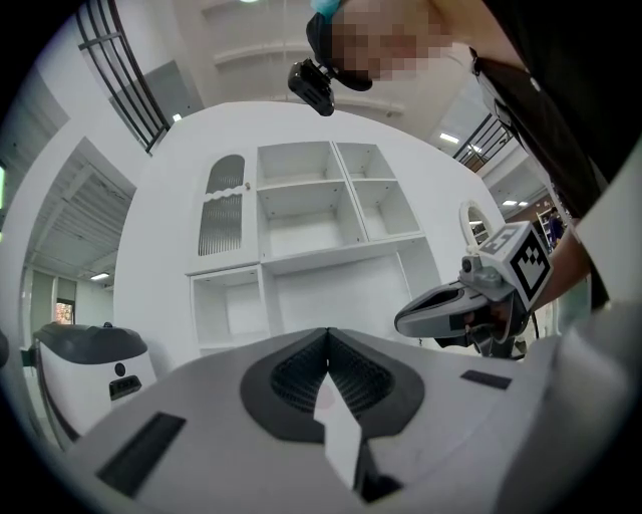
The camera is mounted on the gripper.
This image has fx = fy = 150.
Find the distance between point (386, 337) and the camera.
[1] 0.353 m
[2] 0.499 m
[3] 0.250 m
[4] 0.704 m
[4]
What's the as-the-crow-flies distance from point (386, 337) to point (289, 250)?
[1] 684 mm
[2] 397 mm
[1]
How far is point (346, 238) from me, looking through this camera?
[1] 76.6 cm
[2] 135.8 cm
[1]
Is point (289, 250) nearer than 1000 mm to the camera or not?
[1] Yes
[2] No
[1]
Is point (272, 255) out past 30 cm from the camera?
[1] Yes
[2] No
[1]
